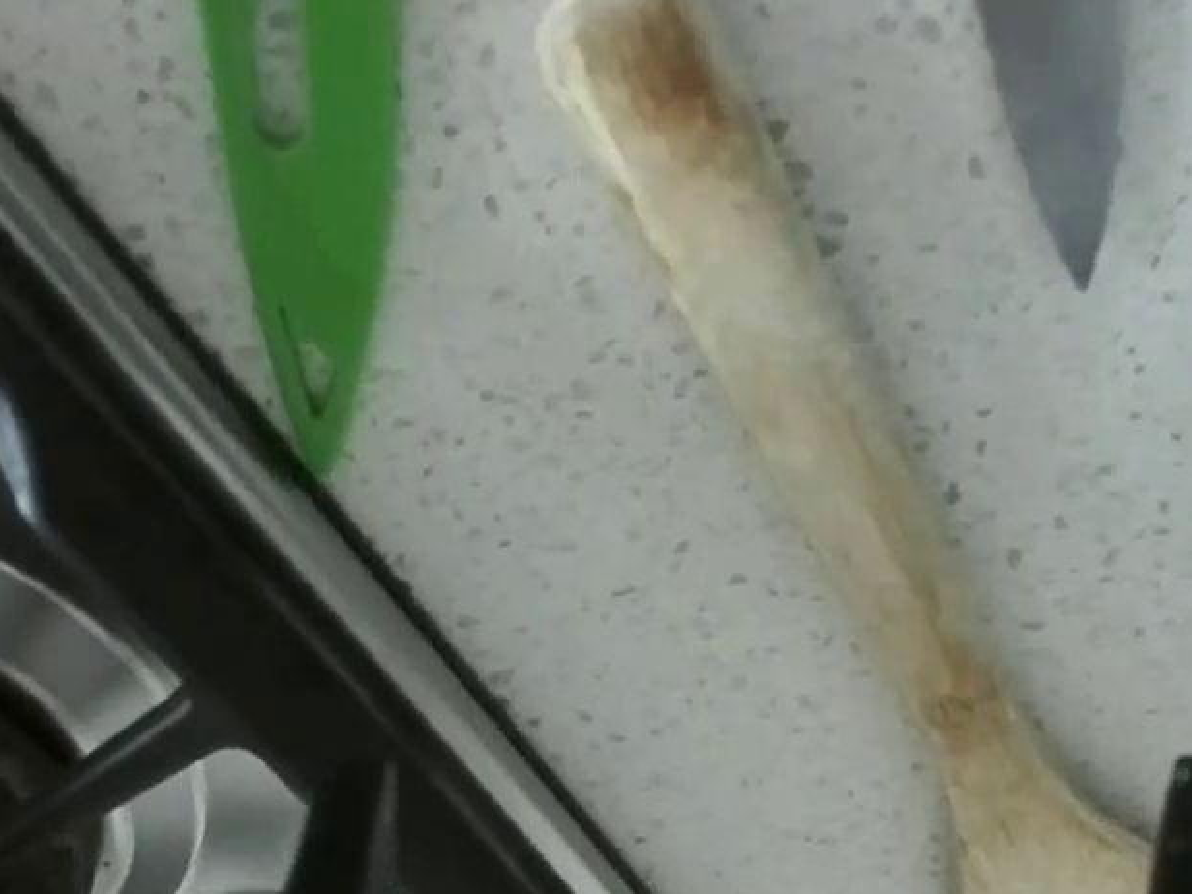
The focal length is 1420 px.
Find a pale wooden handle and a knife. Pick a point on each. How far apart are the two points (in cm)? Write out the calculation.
Pale wooden handle: at (633, 66), depth ~ 19.8 cm
Knife: at (1045, 14), depth ~ 20.2 cm
Offset in the image plane ~ 6.0 cm
Depth offset = 20.2 - 19.8 = 0.4 cm
Distance = sqrt(offset in the image plane**2 + depth offset**2) = sqrt(6.0**2 + 0.4**2) = 6.0 cm
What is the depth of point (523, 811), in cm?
28.8
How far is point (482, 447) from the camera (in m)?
0.250
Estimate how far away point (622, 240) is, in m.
0.226
